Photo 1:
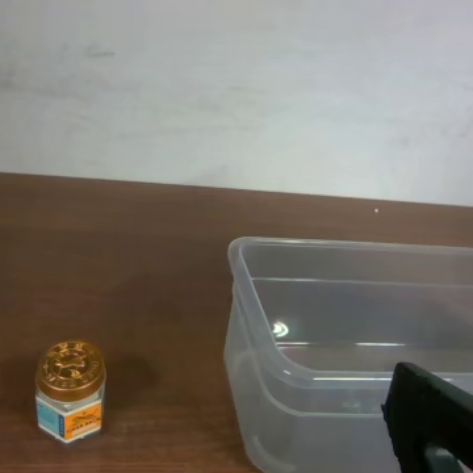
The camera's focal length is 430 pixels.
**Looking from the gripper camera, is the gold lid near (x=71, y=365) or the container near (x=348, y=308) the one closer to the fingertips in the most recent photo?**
the gold lid

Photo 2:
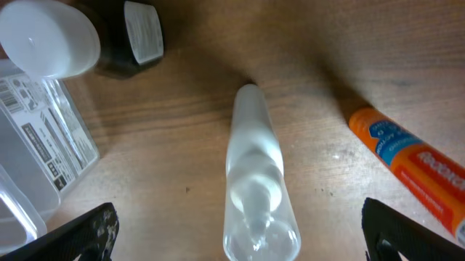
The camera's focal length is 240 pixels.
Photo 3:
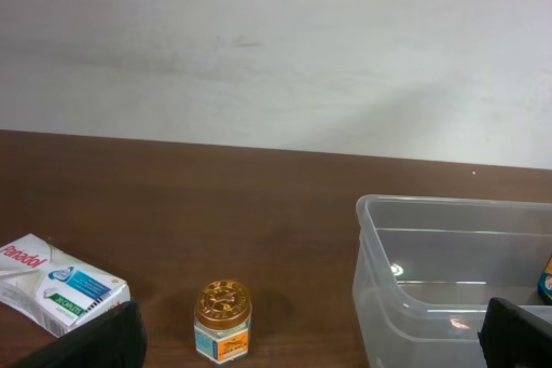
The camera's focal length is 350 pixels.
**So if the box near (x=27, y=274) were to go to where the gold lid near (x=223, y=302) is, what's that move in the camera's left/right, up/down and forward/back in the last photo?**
right by 0.157 m / down by 0.014 m / back by 0.021 m

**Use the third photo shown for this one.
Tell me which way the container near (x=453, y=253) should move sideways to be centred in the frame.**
left

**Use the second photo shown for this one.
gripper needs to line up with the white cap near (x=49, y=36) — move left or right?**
left

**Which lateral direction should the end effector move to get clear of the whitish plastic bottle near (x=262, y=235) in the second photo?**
left

